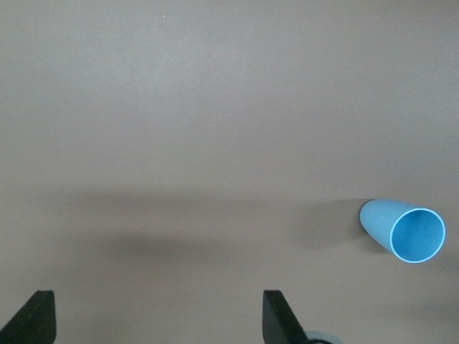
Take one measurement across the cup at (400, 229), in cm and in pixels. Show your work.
True size ~ 8.1 cm
Opposite edges: (394, 255), (408, 203)
Size in the image = sqrt((408 - 394)**2 + (255 - 203)**2) = 54 px
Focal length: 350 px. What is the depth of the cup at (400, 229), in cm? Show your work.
Distance = focal length * true size / size in the image = 350 * 8.1 / 54 = 52.5 cm
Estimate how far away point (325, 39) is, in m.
0.53
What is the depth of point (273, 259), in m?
0.58
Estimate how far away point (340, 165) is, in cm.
55.9
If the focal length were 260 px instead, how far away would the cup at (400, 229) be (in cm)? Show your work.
Distance = focal length * true size / size in the image = 260 * 8.1 / 54 = 39.0 cm
